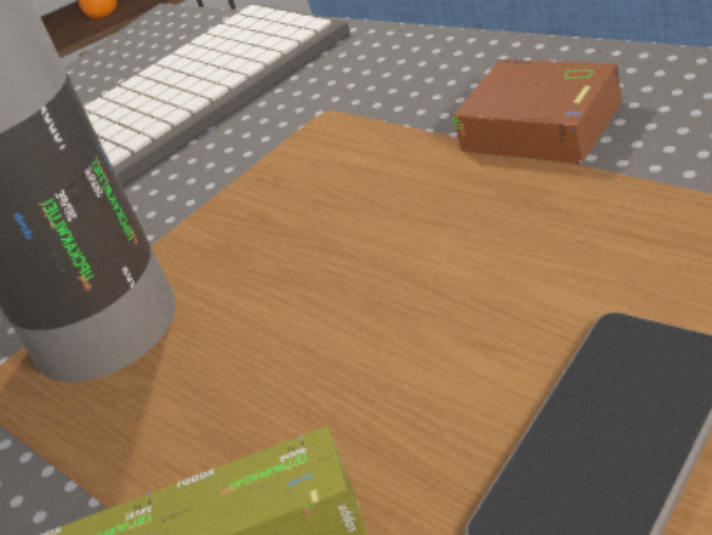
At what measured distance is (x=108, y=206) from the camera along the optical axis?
1.665 ft

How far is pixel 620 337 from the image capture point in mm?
451

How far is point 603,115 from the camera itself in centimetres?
59.1

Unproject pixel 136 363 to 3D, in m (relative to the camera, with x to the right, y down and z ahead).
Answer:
(-0.122, 0.053, 0.543)

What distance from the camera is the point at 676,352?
1.426ft

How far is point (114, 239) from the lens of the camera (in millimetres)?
513

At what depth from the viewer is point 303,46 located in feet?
2.552

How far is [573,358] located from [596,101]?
196mm

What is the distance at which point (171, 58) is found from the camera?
823 millimetres

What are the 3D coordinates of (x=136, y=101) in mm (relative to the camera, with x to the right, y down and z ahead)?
(-177, -134, 772)

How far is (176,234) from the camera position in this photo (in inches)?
24.96

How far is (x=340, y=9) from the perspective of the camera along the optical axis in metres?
1.147

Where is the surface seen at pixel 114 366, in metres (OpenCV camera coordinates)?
(-0.134, 0.054, 0.540)

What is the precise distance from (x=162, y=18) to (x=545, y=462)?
0.692 metres
